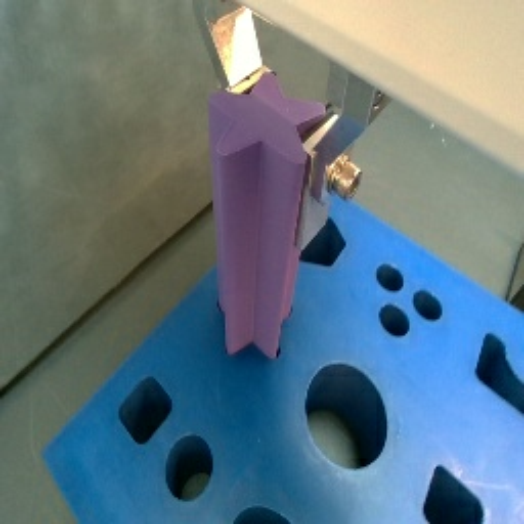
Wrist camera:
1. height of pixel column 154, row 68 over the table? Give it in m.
0.084 m
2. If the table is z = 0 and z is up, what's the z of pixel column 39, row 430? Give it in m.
0.000 m
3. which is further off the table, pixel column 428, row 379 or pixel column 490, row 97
Pixel column 490, row 97
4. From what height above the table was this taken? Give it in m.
0.212 m
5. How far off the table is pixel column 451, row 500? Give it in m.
0.036 m
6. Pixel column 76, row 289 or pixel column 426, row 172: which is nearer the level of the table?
Pixel column 426, row 172
